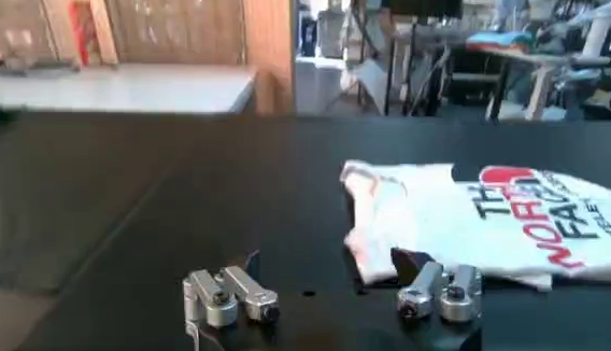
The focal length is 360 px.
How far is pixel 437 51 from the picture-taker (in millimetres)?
2355

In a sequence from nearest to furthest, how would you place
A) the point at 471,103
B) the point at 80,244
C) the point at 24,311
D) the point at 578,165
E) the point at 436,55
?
the point at 24,311 → the point at 80,244 → the point at 578,165 → the point at 436,55 → the point at 471,103

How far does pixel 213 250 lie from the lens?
0.36 m

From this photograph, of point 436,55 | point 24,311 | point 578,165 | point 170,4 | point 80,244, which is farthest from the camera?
point 436,55

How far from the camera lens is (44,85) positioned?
0.99 metres

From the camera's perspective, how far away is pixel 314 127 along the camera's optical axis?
70.1 cm

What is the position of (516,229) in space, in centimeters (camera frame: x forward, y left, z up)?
(36.1, -21.8, -5.6)

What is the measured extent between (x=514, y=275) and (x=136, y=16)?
1.52 m

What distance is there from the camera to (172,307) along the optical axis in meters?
0.30

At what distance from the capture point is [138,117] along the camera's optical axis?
73.5 cm

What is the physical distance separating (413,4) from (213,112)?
77.05 inches

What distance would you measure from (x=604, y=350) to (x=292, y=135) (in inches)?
20.33

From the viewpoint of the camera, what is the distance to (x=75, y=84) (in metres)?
1.01

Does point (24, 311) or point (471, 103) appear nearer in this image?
point (24, 311)

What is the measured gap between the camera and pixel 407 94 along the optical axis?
8.123 ft

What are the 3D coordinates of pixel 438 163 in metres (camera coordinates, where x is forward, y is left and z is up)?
(0.558, -0.211, 0.019)

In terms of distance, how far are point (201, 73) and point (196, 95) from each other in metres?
0.28

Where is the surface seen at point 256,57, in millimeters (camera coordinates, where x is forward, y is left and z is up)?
(1377, 189, 457)

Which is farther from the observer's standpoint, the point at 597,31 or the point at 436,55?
the point at 436,55

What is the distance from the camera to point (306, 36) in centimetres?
682.2

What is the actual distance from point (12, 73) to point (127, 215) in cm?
107.0

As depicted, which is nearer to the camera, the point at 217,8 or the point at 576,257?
the point at 576,257

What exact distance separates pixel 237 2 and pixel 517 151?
3.944ft
